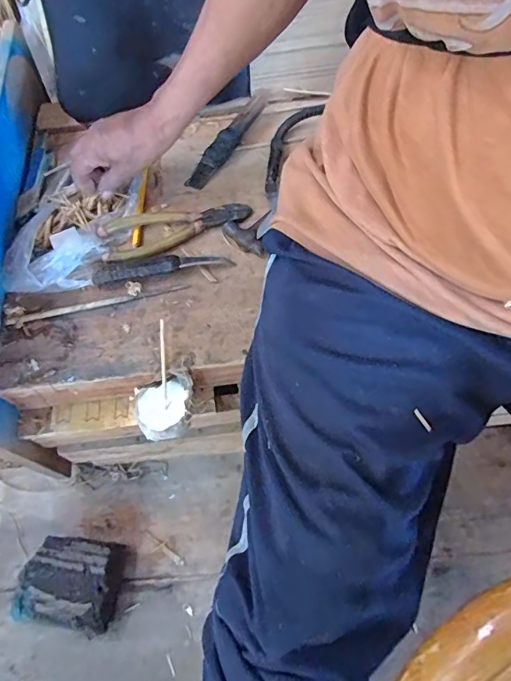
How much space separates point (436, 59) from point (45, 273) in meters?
0.385

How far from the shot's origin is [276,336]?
1.199 feet

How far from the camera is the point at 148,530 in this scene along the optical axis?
2.151ft

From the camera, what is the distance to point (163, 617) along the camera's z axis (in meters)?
0.619

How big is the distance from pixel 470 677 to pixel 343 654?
0.097 metres

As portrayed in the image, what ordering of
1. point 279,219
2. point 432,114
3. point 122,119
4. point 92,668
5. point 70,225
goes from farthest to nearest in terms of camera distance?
point 92,668, point 70,225, point 122,119, point 279,219, point 432,114

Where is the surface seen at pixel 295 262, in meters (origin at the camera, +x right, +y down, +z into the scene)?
(0.030, -0.065, 0.357)

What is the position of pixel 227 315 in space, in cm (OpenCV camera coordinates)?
(-3.0, -3.0, 45.5)

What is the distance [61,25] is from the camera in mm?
438

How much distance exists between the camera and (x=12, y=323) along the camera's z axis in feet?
1.447

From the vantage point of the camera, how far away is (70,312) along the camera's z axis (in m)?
0.449

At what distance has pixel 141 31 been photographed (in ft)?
1.513

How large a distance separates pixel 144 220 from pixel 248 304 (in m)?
0.155

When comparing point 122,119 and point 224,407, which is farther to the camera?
point 224,407

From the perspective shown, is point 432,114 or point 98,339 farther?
point 98,339

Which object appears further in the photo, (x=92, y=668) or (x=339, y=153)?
(x=92, y=668)

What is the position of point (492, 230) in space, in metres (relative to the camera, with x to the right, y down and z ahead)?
(0.138, -0.067, 0.270)

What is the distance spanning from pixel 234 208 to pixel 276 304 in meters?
0.181

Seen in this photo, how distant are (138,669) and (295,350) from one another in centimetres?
47.5

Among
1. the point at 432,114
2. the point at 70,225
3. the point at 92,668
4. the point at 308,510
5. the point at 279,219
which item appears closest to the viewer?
the point at 432,114

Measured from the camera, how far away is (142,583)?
24.93 inches

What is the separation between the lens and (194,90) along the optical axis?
1.264 feet

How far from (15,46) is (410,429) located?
2.036 ft
